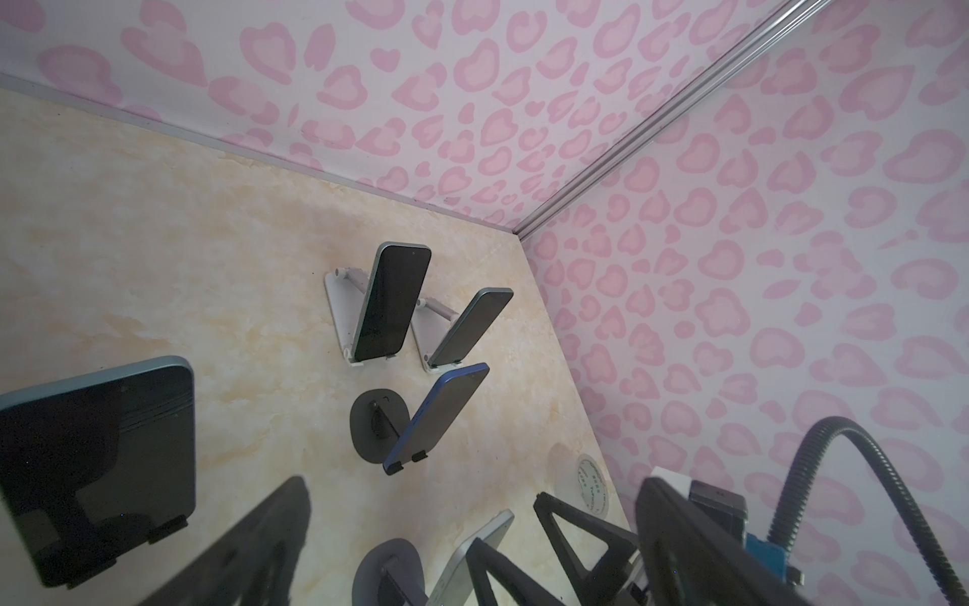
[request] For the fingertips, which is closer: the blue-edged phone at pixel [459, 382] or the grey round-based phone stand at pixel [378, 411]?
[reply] the blue-edged phone
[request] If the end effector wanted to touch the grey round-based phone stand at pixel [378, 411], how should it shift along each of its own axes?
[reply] left: 116 mm, down: 211 mm, forward: 252 mm
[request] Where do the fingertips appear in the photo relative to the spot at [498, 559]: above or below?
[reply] above
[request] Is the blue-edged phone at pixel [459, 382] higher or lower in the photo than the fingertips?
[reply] higher
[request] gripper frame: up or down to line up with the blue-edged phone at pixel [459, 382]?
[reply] down
